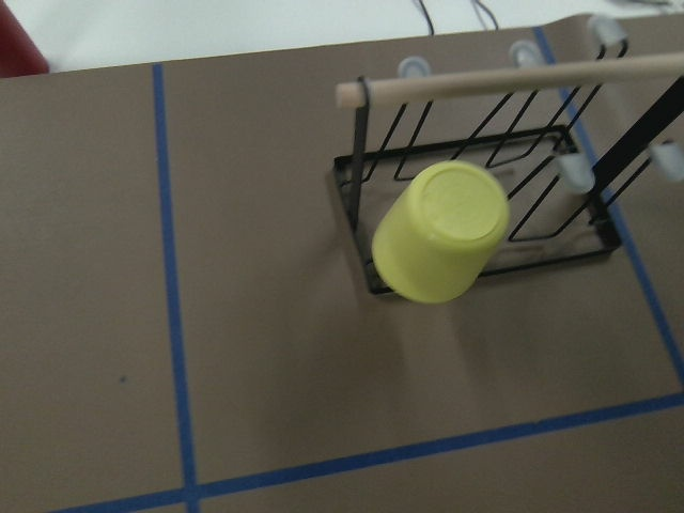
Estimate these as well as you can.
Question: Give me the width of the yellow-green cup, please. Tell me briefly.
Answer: 0.064 m or so.

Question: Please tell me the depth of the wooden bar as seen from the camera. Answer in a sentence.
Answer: It's roughly 0.281 m from the lens.

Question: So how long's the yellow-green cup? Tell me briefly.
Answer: 0.097 m or so.

